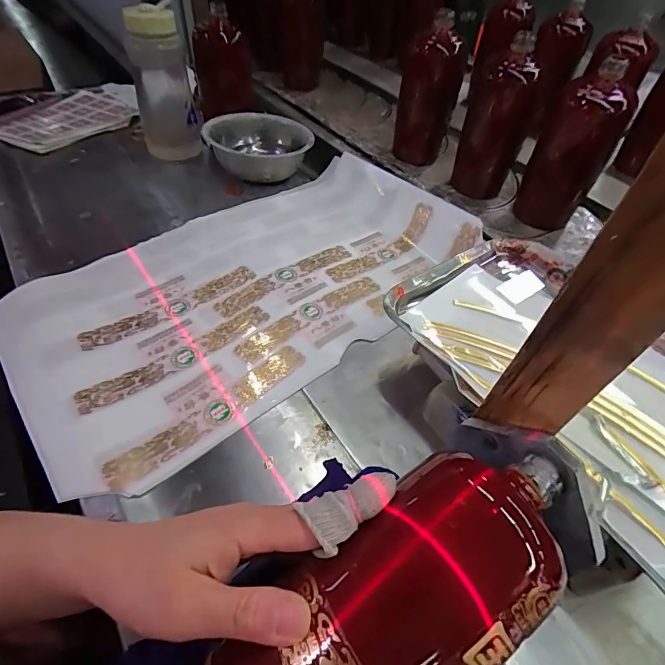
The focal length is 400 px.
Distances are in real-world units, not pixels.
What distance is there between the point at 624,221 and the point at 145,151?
678 mm

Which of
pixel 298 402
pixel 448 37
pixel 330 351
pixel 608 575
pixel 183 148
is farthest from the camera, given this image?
pixel 183 148

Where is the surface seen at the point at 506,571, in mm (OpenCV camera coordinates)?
(79, 109, 182)

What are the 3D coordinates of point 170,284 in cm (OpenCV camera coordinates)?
(-17.7, -5.2, 43.8)

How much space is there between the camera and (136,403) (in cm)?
34.5

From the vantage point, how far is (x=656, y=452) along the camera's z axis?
0.289 m

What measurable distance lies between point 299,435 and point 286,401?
0.036m

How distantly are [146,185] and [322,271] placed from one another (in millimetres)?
293

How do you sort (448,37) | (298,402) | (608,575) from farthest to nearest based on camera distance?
1. (448,37)
2. (298,402)
3. (608,575)

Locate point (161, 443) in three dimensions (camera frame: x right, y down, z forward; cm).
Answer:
(-13.8, 9.0, 32.3)

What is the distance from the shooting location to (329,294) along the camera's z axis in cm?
45.9

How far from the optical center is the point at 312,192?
0.607m

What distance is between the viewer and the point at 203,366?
374 millimetres

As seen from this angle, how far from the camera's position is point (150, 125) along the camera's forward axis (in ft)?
2.129

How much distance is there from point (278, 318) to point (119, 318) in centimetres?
15.9

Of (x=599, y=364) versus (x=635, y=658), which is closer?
(x=599, y=364)

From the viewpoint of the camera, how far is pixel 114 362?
368 millimetres

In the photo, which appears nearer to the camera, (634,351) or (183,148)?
(634,351)

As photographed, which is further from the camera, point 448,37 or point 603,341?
point 448,37

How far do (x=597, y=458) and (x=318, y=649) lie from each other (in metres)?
0.230

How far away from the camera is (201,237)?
0.499 meters

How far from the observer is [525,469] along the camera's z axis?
0.212 metres

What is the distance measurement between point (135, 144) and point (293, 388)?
0.524 meters
